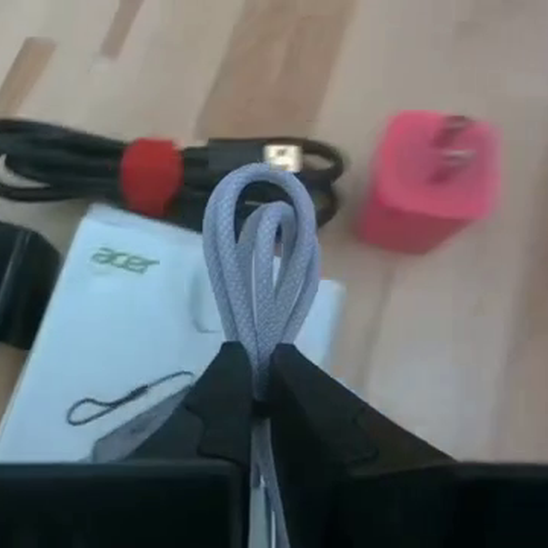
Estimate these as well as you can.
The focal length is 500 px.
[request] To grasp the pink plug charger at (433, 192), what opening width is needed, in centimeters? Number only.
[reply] 3.7
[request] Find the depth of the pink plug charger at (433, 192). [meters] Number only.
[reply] 0.149
